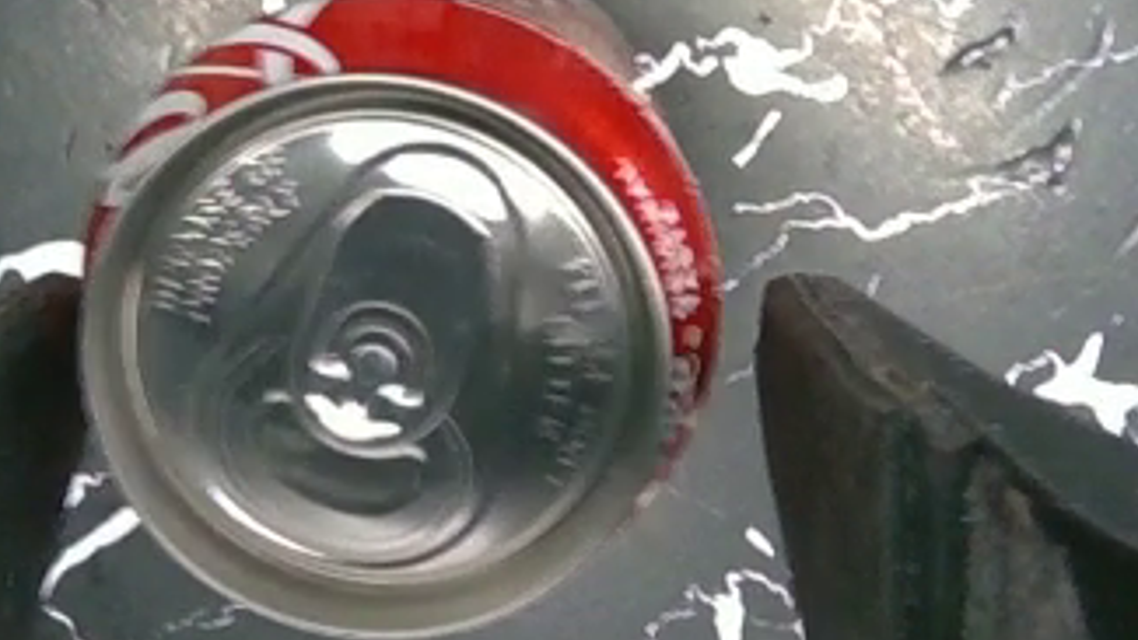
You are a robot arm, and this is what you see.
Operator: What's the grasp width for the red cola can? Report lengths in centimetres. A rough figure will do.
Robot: 6
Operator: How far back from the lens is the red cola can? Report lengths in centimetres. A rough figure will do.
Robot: 12
